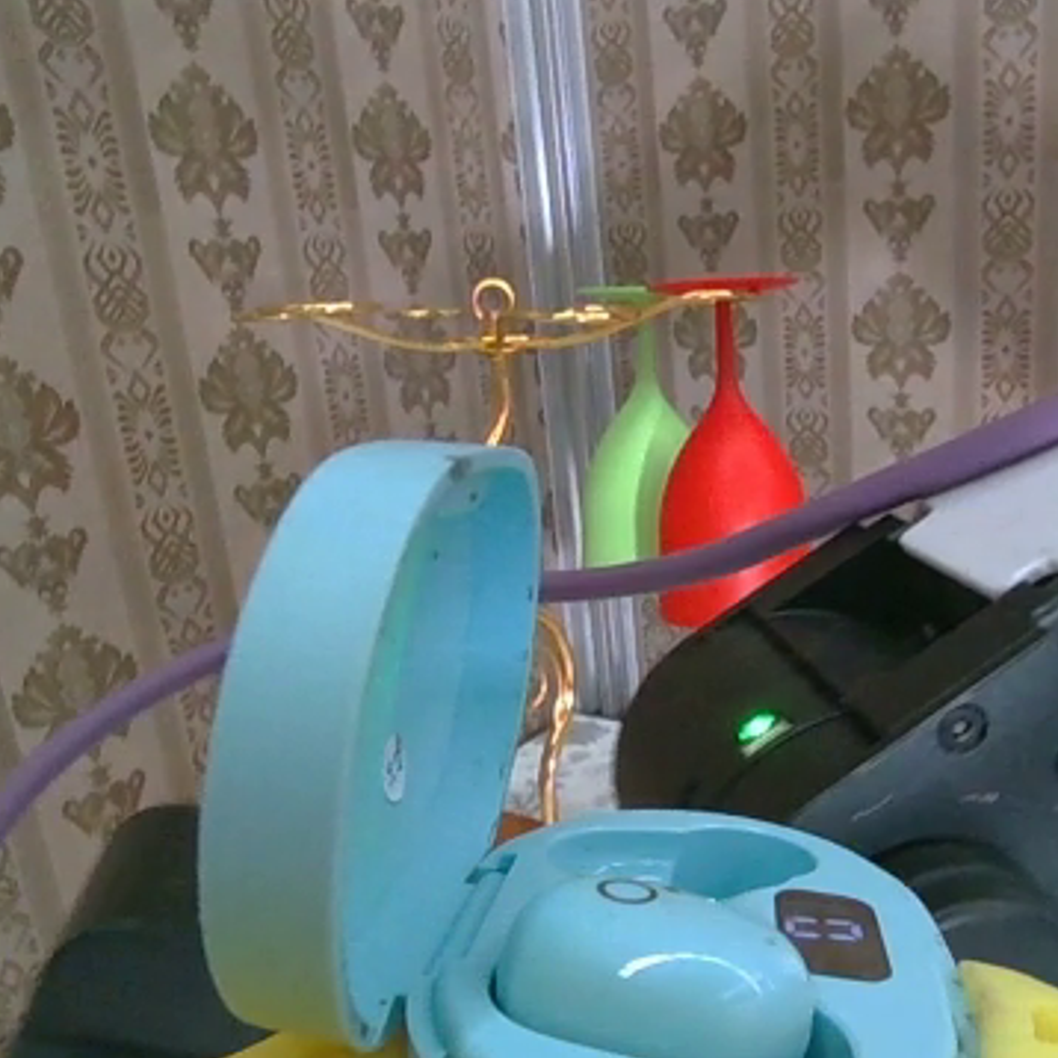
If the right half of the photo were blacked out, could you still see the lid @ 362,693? yes
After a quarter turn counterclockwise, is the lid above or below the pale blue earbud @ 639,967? below
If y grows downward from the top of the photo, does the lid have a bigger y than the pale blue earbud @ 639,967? no
